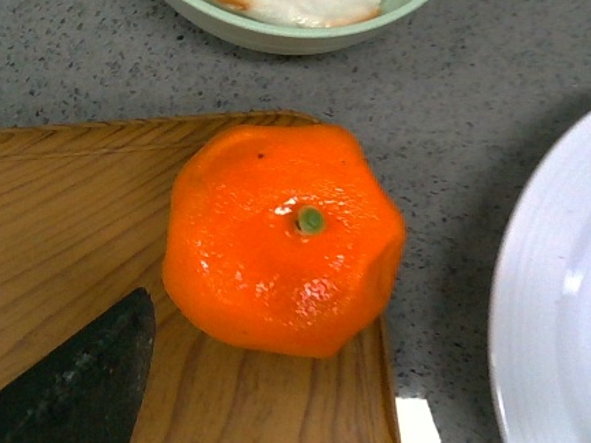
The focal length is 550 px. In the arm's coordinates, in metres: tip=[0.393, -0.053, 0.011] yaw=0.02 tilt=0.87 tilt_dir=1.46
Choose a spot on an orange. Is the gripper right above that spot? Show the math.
Orange: at (286, 237)
Spot straight below the gripper: (332, 337)
Gap right in the picture ≈ -0.013 m
Gap up in the picture ≈ 0.025 m
Picture right, in the arm's axes = (cos(yaw), sin(yaw)) = (cos(0.02), sin(0.02)) = (1.000, 0.020)
Picture up, in the arm's axes = (-sin(yaw), cos(yaw)) = (-0.020, 1.000)
Move = gap right × picture right + gap up × picture up = -0.013 × (1.000, 0.020) + 0.025 × (-0.020, 1.000) = (-0.013, 0.025) m
Target = tip + move = (0.393, -0.053) + (-0.013, 0.025) = (0.380, -0.028) m
Length of the move = √((-0.013)² + 0.025²) = 0.028 m
Lined up (within 0.02 m)? 0.028 ≥ 0.02, so no
